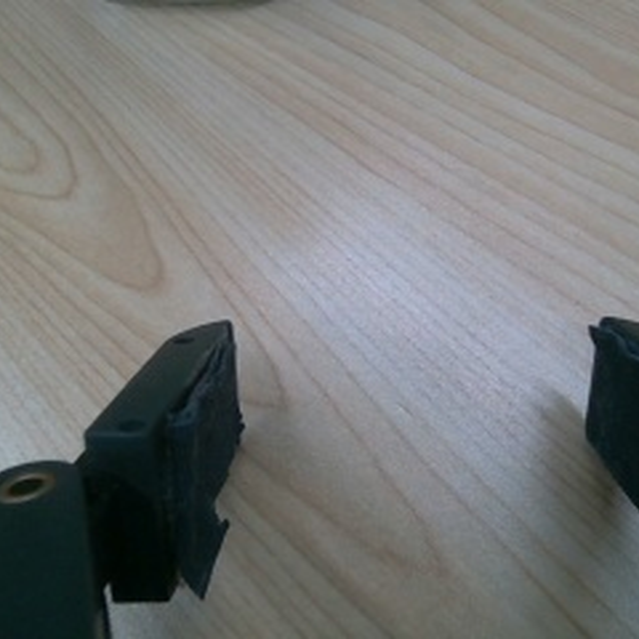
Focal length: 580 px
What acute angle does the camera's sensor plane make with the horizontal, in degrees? 31 deg
